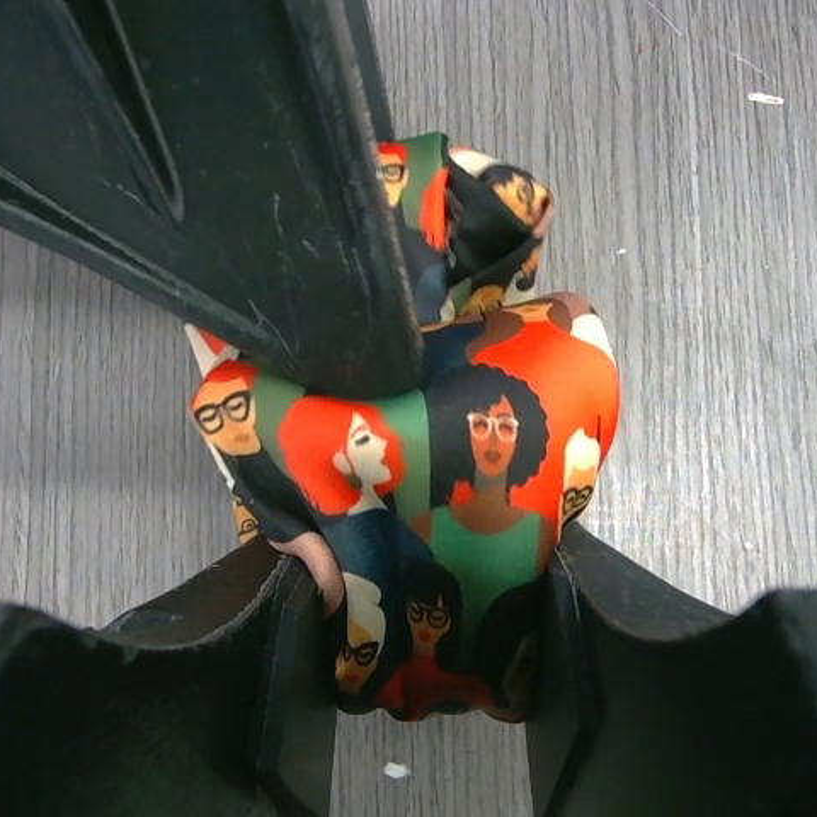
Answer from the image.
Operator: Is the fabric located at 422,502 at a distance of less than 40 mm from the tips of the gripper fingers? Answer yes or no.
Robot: no
